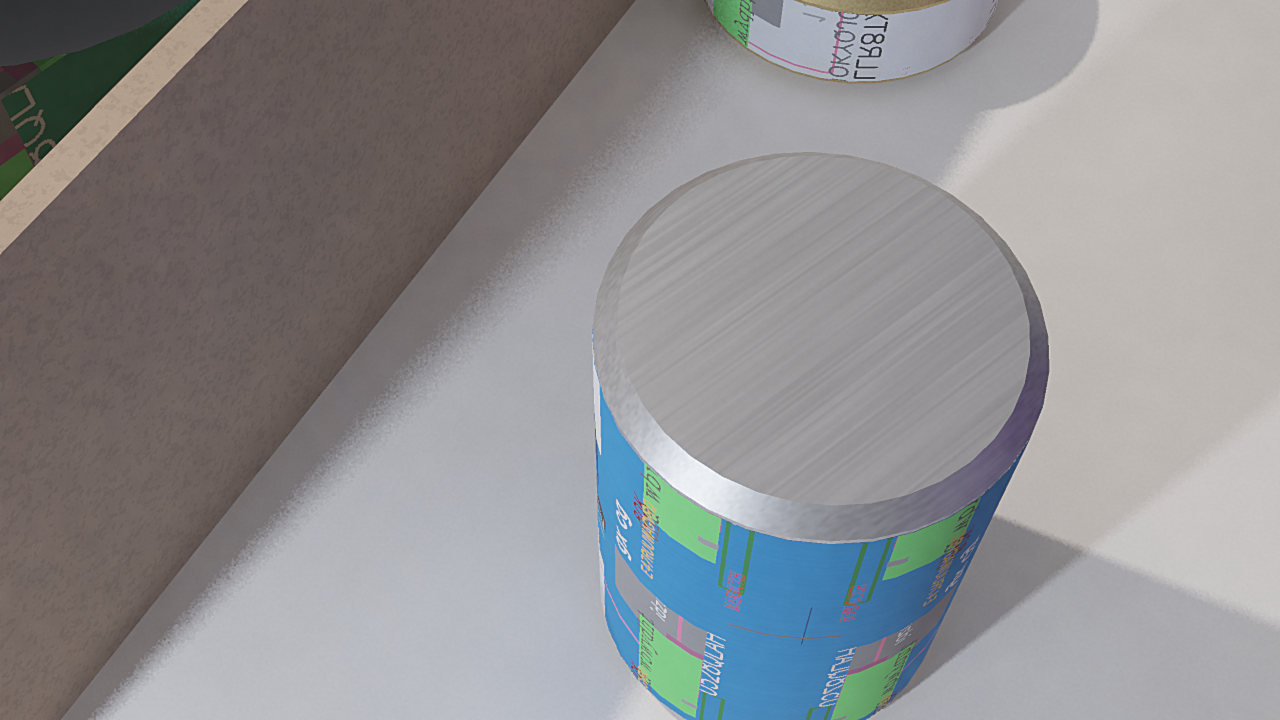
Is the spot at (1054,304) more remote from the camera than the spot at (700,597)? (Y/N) Y
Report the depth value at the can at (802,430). 238 millimetres
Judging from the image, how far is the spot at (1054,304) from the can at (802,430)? 165 millimetres
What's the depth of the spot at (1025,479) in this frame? 357 millimetres
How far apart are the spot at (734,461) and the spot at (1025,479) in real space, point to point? 143 millimetres
